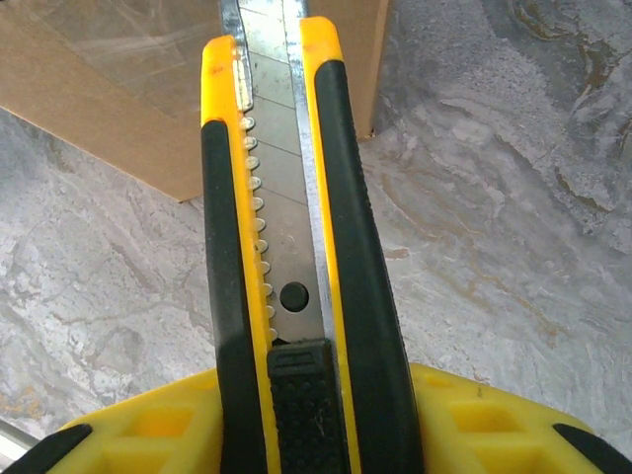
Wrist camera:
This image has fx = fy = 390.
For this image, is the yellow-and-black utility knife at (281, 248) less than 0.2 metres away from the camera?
yep
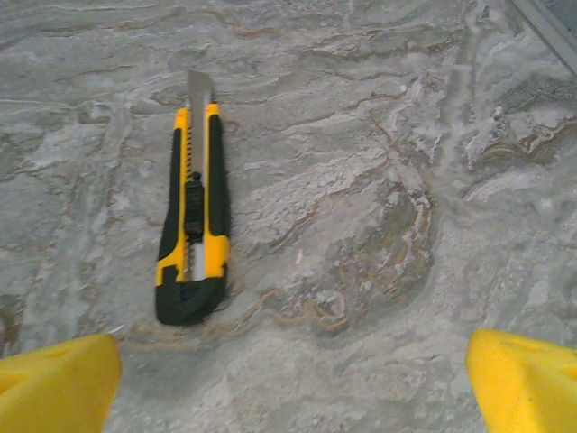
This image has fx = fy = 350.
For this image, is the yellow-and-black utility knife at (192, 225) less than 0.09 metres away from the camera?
nope
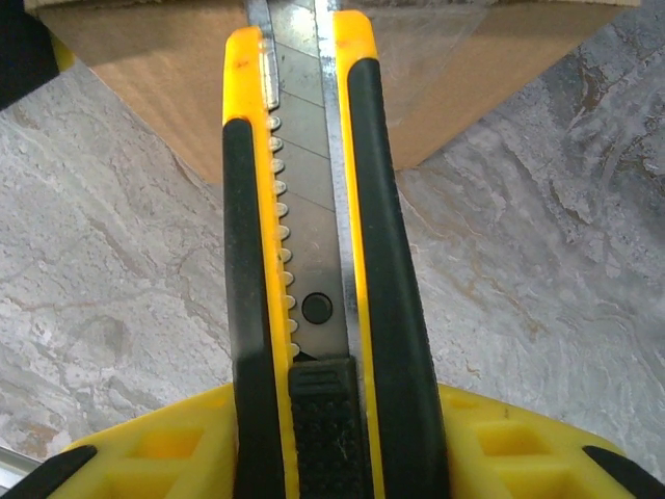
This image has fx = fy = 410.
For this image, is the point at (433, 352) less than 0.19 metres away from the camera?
nope
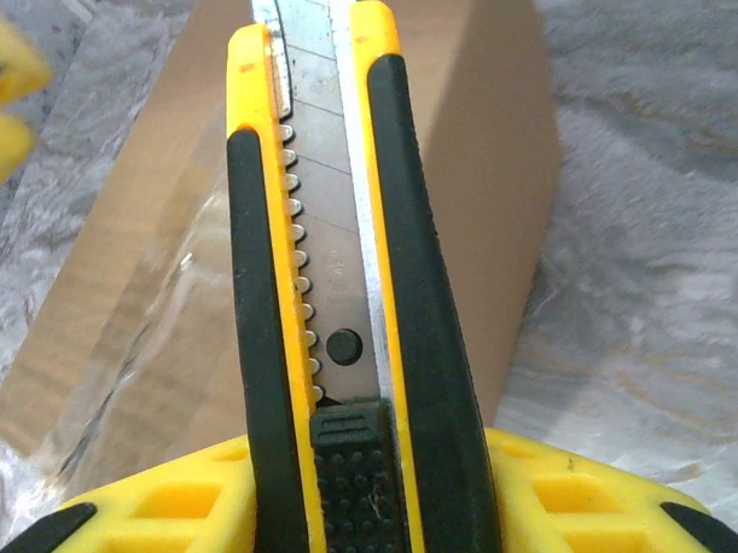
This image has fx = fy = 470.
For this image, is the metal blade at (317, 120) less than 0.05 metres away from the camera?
nope
